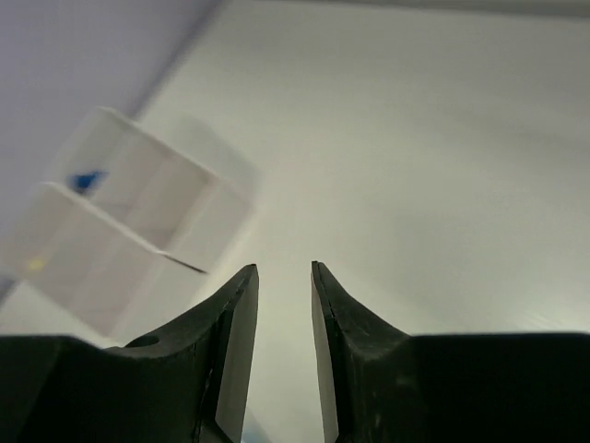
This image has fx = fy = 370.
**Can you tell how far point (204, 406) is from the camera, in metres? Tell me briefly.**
Seen from the camera, point (204, 406) lies at a depth of 0.064 metres.

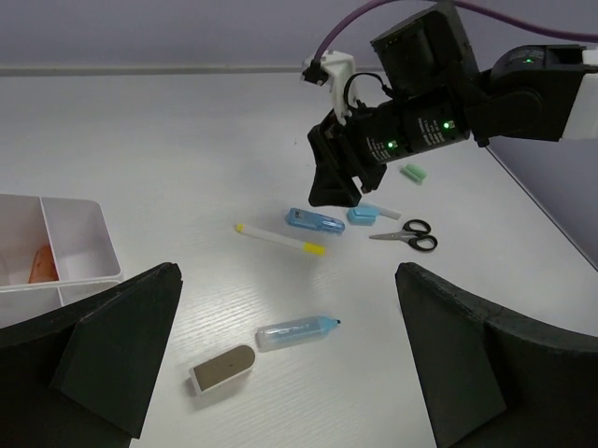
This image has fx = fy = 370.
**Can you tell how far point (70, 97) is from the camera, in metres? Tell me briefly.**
Seen from the camera, point (70, 97) lies at a depth of 0.522 metres.

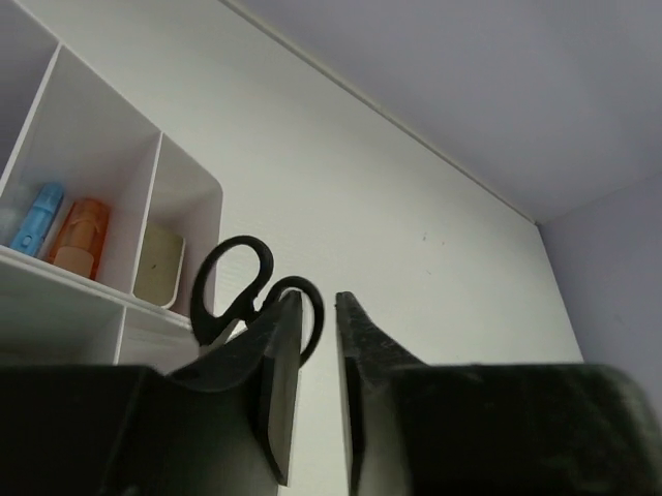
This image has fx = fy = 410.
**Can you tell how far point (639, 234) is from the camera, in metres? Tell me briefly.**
Seen from the camera, point (639, 234) lies at a depth of 0.804 metres.

